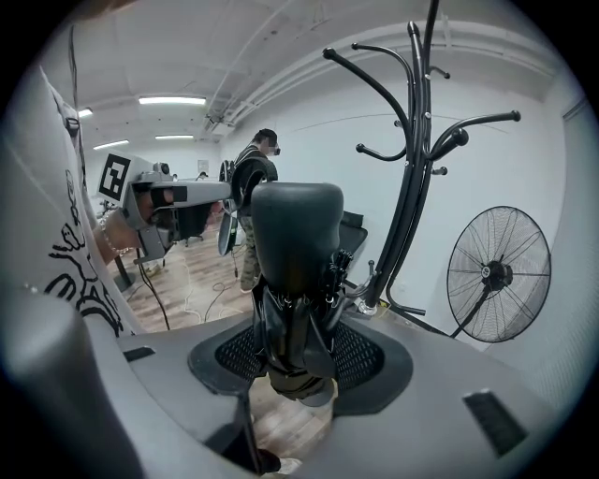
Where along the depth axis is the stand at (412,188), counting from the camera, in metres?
0.210
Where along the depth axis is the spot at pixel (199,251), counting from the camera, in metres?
2.413
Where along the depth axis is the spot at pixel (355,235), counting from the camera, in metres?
1.471
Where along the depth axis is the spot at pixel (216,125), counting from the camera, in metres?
2.884
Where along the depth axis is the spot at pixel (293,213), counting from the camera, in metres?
0.068
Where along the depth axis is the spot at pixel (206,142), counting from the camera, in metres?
4.225
